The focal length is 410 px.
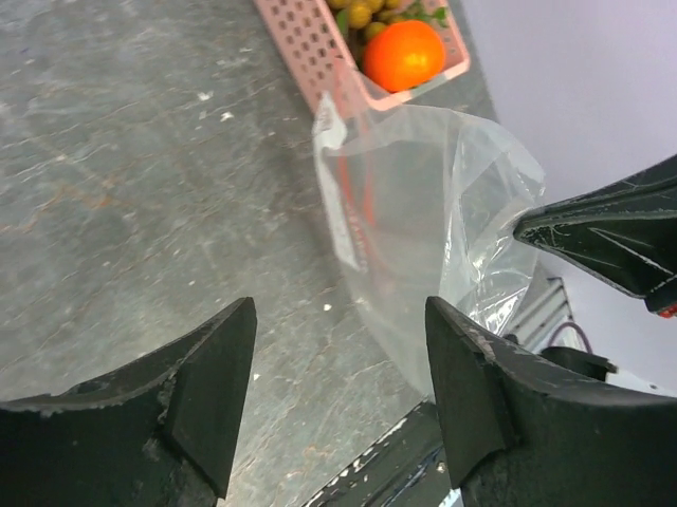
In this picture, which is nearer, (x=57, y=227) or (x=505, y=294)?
(x=505, y=294)

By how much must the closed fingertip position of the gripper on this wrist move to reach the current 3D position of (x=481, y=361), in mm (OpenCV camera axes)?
(32, 4, -60)

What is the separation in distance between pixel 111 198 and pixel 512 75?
650 millimetres

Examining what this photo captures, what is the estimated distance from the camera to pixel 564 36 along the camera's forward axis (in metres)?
0.624

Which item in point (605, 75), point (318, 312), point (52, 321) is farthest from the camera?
point (605, 75)

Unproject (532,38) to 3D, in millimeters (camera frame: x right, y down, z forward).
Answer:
(300, -343, 653)

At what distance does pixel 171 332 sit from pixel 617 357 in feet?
2.467

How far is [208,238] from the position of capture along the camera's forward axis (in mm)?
345

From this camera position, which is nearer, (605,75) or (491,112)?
(605,75)

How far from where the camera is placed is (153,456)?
0.069 m

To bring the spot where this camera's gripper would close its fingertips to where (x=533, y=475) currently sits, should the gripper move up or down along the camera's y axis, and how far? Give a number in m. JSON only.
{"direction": "down", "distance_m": 0.017}

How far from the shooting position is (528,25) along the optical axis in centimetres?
65.3

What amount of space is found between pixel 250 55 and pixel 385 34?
0.432 ft

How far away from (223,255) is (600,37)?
62.1cm

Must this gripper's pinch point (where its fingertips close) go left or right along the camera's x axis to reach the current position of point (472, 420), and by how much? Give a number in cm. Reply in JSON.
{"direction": "right", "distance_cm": 3.2}

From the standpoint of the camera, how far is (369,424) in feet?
1.385

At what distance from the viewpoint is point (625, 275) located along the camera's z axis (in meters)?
0.230

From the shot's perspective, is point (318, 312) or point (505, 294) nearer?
point (505, 294)

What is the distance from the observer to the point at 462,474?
0.103m

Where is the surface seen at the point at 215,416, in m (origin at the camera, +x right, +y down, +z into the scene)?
(-0.032, 0.040, 0.101)

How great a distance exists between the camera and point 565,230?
8.71 inches

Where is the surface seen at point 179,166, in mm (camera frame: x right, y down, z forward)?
(-136, -71, 338)

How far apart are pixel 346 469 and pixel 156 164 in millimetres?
326

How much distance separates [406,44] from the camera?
0.379m

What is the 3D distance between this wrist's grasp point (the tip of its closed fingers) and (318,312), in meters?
0.259

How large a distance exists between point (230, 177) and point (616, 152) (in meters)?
0.584

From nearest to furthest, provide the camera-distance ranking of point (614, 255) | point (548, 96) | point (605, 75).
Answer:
1. point (614, 255)
2. point (605, 75)
3. point (548, 96)
